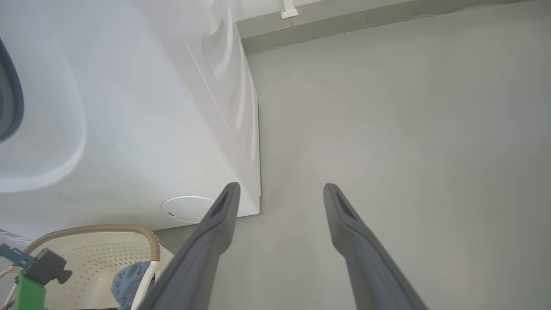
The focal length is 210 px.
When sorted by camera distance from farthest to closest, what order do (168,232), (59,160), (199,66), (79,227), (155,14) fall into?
(168,232) > (79,227) > (59,160) > (199,66) > (155,14)

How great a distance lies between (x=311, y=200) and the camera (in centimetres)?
41.1

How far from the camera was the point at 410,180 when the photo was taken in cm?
39.4

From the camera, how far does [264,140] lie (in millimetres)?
545

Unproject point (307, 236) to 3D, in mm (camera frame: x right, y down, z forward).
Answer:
(55, 143, 371)

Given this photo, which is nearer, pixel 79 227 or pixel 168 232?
pixel 79 227

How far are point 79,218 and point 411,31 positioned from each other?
1.039m

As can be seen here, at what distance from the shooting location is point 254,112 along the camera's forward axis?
535 mm

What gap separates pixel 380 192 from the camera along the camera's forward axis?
1.285 ft

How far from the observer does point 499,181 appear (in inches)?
13.89

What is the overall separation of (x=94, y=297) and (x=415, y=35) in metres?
1.095

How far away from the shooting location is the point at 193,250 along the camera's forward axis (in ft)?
0.216

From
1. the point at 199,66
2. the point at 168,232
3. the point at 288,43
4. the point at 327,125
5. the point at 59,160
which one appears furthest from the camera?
the point at 288,43

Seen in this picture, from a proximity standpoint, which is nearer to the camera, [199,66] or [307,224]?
[199,66]

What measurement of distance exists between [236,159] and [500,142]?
1.673ft

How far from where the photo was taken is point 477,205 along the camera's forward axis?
341mm

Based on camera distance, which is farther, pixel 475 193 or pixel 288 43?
pixel 288 43

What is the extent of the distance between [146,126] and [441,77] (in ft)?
2.226

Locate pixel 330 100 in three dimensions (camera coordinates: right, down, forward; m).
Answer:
(0.151, -0.149, 0.578)

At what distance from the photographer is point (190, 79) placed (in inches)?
8.16

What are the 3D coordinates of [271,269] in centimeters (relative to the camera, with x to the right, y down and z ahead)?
(-0.7, 19.1, 34.8)

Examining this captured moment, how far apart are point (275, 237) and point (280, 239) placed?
0.010 m

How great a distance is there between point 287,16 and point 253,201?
2.468 feet
